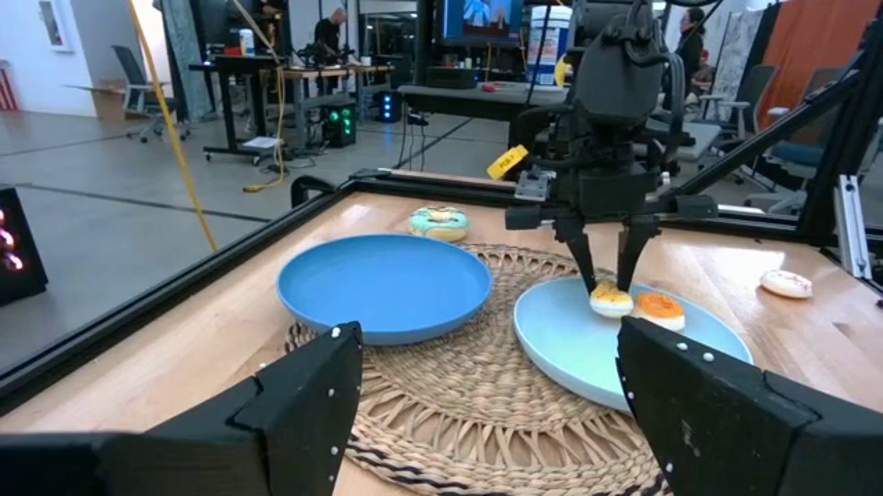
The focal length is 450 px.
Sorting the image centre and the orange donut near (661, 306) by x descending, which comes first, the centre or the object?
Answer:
the object
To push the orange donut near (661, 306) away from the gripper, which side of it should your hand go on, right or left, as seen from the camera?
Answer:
left
